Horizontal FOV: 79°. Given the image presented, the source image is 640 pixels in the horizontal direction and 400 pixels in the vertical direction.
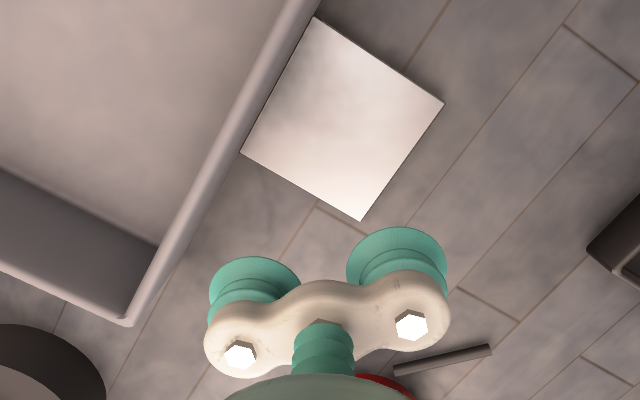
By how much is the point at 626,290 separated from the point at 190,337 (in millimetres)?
435

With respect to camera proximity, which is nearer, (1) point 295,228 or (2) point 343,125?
(2) point 343,125

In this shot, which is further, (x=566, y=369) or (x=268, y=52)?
(x=566, y=369)

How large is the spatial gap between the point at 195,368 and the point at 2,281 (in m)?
0.21

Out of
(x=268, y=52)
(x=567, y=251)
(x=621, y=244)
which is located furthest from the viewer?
(x=567, y=251)

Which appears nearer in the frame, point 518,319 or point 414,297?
point 414,297

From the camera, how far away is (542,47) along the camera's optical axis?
0.29 m

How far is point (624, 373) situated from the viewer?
41.1 cm

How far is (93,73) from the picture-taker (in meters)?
0.30

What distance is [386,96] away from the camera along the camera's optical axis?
0.973ft

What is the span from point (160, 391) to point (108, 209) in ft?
0.75

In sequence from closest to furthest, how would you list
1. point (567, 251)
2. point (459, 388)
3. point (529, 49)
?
point (529, 49), point (567, 251), point (459, 388)

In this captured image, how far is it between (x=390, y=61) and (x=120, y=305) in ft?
0.89

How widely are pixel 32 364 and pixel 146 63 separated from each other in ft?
1.02

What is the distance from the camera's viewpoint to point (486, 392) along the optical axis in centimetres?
42.6

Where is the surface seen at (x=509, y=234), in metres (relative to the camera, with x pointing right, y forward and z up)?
(0.172, 0.353, -0.031)

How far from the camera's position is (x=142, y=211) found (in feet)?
1.13

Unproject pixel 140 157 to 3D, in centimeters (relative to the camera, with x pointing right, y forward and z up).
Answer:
(-15.1, 32.7, 3.6)

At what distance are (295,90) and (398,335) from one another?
23.0 cm

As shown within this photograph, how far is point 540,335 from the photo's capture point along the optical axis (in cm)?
39.5

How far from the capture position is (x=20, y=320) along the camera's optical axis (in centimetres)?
40.6

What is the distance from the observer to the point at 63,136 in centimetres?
32.1

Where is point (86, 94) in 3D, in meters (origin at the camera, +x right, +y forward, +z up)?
(-0.185, 0.308, 0.084)
